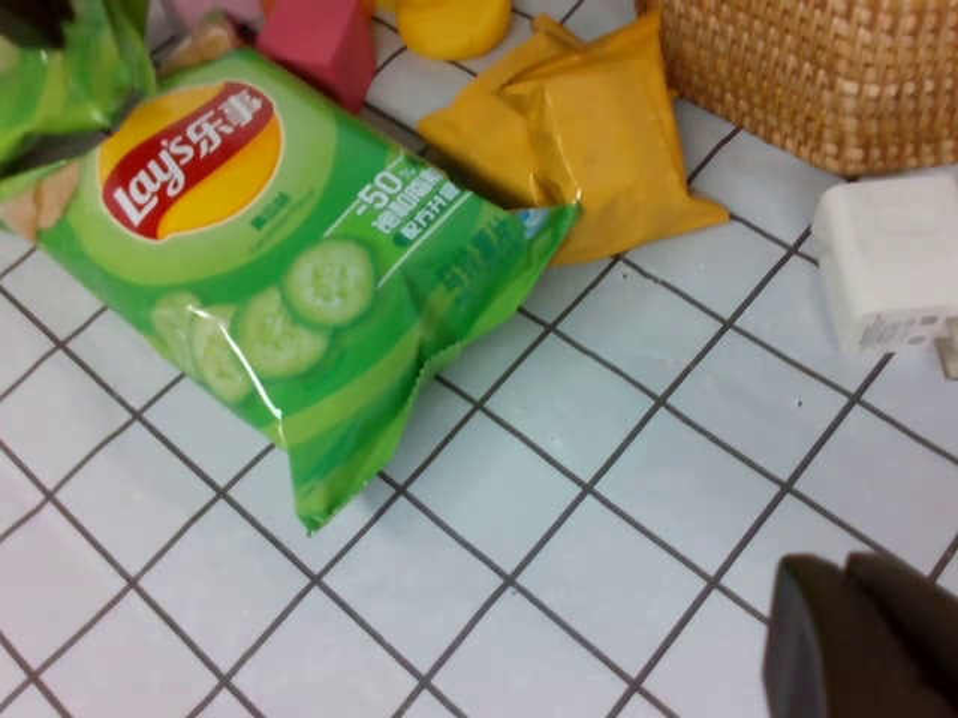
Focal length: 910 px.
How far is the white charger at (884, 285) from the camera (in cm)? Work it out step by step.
Real span ≈ 5.8 cm
Endpoints: (884, 180), (884, 352)
Span in the image = 352 - 180 = 172 px
Distance = focal length · real span / span in the image = 910 · 5.8 / 172 = 30.7 cm
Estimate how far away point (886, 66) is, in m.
0.302
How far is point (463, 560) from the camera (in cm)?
29.3
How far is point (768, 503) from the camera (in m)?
0.289
